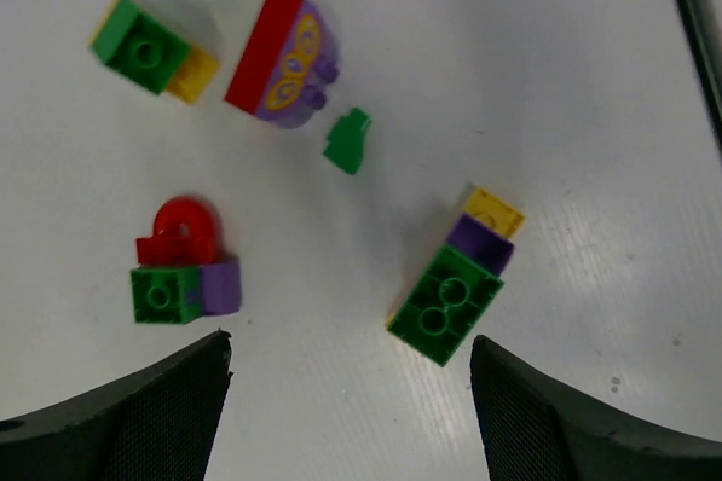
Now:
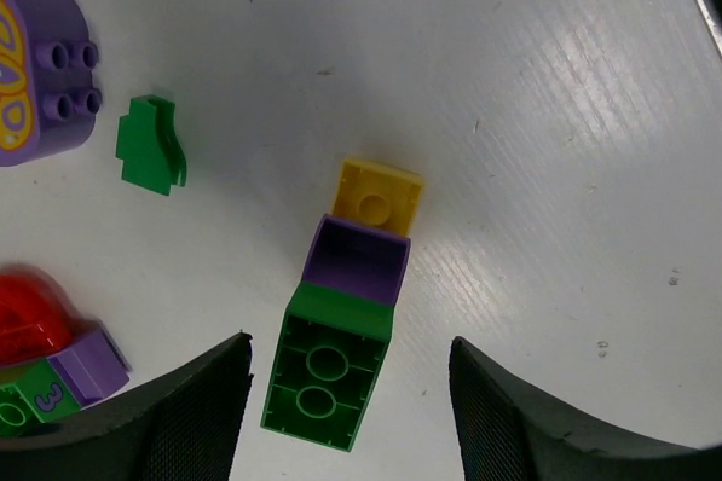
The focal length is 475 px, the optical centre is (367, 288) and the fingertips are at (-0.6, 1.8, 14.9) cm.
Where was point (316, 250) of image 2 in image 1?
[457, 227]
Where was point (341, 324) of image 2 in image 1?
[475, 265]
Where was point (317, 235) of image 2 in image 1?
[459, 217]
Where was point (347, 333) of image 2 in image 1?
[477, 272]
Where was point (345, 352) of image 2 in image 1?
[469, 286]
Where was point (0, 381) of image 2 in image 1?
[161, 269]
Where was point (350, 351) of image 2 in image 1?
[471, 287]
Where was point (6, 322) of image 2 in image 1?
[177, 231]
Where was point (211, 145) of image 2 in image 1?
[385, 154]
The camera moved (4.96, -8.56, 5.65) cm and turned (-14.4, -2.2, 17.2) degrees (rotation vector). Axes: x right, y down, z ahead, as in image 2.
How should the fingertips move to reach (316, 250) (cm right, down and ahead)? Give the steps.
Same point in image 1: (457, 227)
Lens distortion: small
With the camera's turn undone = (457, 227) rotated by (14.4, 2.2, -17.2) degrees = (441, 70)
Shift in y = 70 - 250 = -180 px
Pixels from centre = 70 - 288 = -218 px
Depth = (focal length * move down - pixels from centre * move ahead) / shift = (475 * (-8.56) - (-218) * 5.65) / (-180) = (-4066 - (-1231.7)) / (-180) = -2834.3 / (-180) = 15.7 cm
Right of the camera = (x - centre x) * depth / focal length = (316 - 367) * 15.7 / 475 = -1.7 cm
Down from the camera = (y - centre y) * depth / focal length = (250 - 288) * 15.7 / 475 = -1.3 cm
Offset = (right, down, depth) - fingertips = (-1.7, -1.3, 15.7) - (-0.6, 1.8, 14.9) = (-1.1, -3.1, 0.8) cm
Would the fingertips close on that exact spot? no
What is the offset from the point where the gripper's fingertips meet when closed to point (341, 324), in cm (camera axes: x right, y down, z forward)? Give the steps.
Same point in image 1: (475, 265)
Lens distortion: small
With the camera's turn undone = (475, 265) rotated by (14.4, 2.2, -17.2) degrees = (470, 106)
Shift in y = 106 - 324 = -218 px
Pixels from centre = 106 - 288 = -182 px
Depth = (focal length * move down - pixels from centre * move ahead) / shift = (475 * (-8.56) - (-182) * 5.65) / (-218) = (-4066 - (-1028.3)) / (-218) = -3037.7 / (-218) = 13.9 cm
Right of the camera = (x - centre x) * depth / focal length = (341 - 367) * 13.9 / 475 = -0.8 cm
Down from the camera = (y - centre y) * depth / focal length = (324 - 288) * 13.9 / 475 = 1.1 cm
Offset = (right, down, depth) - fingertips = (-0.8, 1.1, 13.9) - (-0.6, 1.8, 14.9) = (-0.2, -0.7, -1.0) cm
Would the fingertips close on that exact spot? maybe
